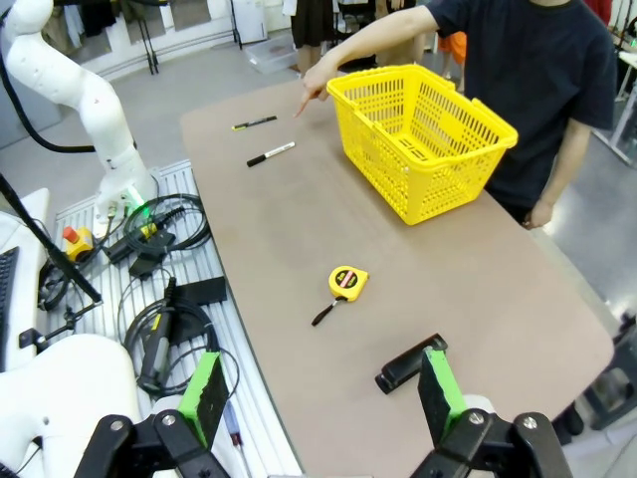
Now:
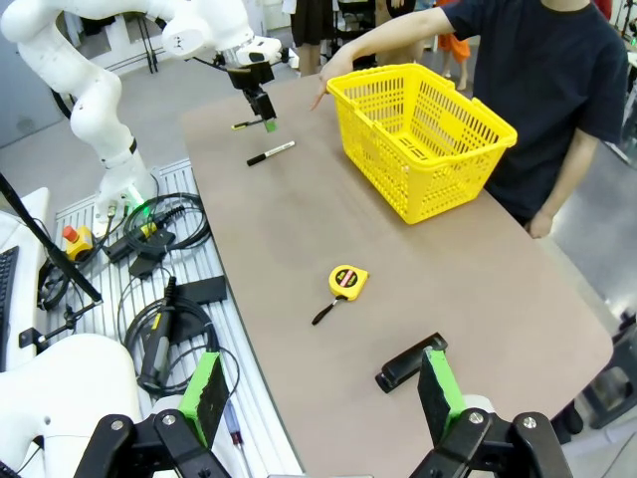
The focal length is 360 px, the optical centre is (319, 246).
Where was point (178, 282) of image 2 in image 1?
[178, 283]
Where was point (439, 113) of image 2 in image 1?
[439, 113]
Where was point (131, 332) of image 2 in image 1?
[131, 332]
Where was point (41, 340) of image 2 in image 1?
[41, 340]
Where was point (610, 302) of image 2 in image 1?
[611, 303]
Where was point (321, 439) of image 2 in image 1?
[321, 440]
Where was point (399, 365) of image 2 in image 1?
[399, 366]
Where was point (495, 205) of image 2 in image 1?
[495, 206]
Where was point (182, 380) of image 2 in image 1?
[182, 381]
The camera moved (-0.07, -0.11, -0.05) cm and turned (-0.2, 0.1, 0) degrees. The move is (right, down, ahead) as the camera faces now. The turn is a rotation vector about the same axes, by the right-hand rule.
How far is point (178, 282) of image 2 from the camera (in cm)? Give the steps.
Match in image 1: (178, 283)
Lens distortion: too large to triangulate
Depth by eye ≈ 82.1 cm
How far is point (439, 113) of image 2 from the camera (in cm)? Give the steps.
Match in image 1: (439, 113)
Lens distortion: too large to triangulate
Depth by eye ≈ 76.2 cm
